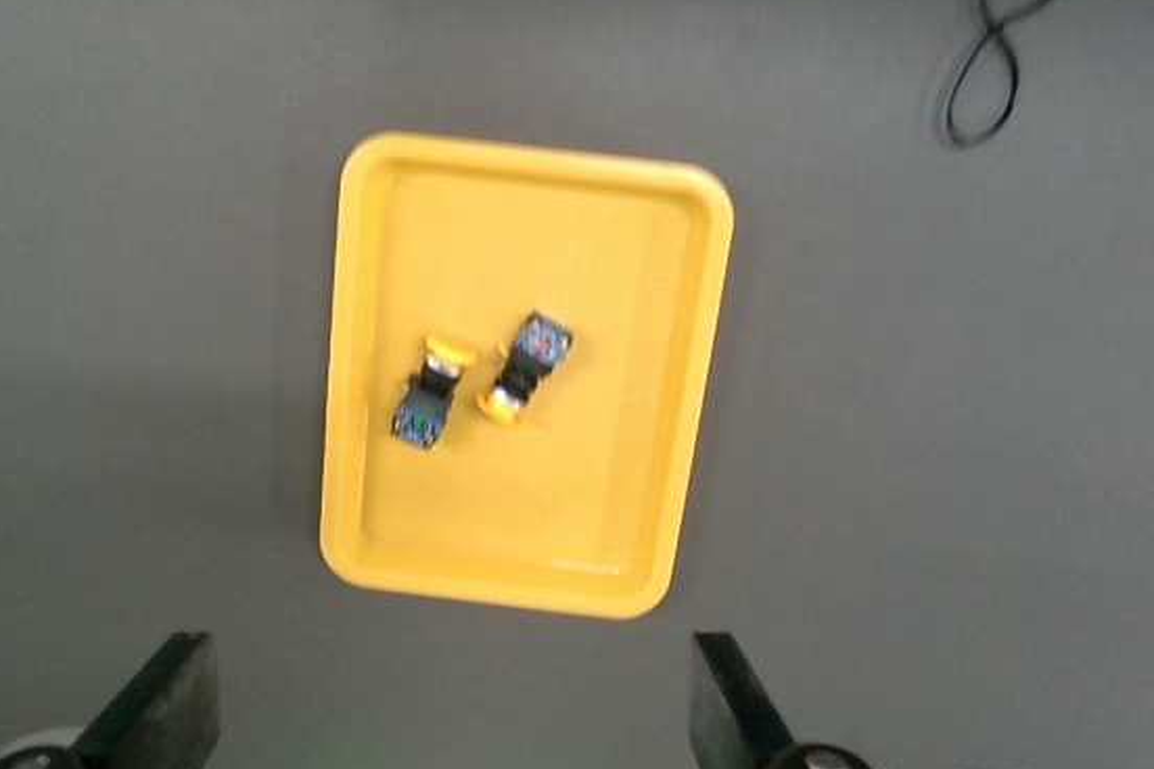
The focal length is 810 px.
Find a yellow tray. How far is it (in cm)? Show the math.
Location: (619, 291)
Endpoints: (492, 603), (542, 151)
Span in pixels = √((542 - 492)² + (603 - 151)²) = 455 px
Physical span ≈ 33.4 cm
Distance from the camera = focal length · physical span / span in pixels = 810 · 33.4 / 455 = 59.5 cm
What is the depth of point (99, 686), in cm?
68.6
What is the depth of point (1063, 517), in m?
0.603
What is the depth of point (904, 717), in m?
0.650
